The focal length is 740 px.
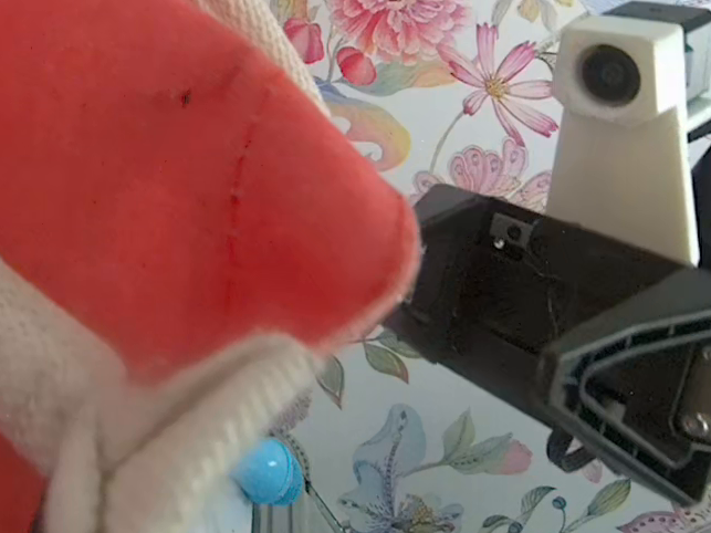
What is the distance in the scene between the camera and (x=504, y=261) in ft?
1.075

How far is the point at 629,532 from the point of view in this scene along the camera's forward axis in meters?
0.900

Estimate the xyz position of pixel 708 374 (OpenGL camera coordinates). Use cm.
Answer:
(9.6, -2.5, -27.6)

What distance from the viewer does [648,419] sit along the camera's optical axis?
27.5 cm

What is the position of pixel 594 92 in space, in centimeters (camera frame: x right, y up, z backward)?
(8.0, 6.1, -30.0)

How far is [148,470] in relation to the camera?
0.081 m

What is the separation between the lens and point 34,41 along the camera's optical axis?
4.22 inches

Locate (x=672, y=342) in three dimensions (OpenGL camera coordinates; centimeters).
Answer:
(8.2, -1.6, -25.7)

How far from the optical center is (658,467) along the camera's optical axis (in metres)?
0.271

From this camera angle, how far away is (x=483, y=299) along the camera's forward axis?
0.334m

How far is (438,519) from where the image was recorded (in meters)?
0.886

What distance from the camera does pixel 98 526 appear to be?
0.077m
